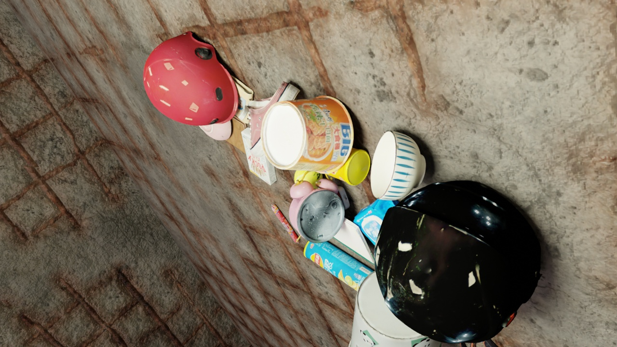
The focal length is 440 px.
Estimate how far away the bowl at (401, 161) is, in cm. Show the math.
Edges: (393, 130), (393, 200)
True size: about 11.7 cm
Size in the image = 200 - 130 = 70 px
Distance = focal length * true size / size in the image = 440 * 11.7 / 70 = 73.5 cm
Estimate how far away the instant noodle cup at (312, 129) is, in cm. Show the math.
Edges: (260, 135), (353, 134)
True size: about 17.1 cm
Size in the image = sqrt((353 - 260)^2 + (135 - 134)^2) = 93 px
Distance = focal length * true size / size in the image = 440 * 17.1 / 93 = 80.9 cm
